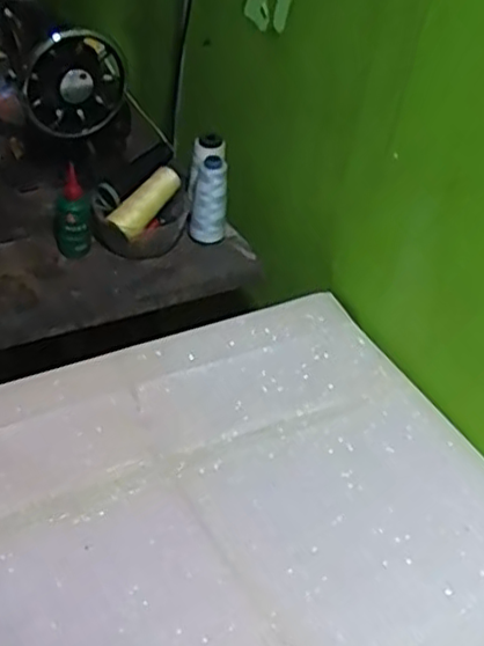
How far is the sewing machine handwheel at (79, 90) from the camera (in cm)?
95.7
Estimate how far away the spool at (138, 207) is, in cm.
96.1
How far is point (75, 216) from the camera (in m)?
0.916
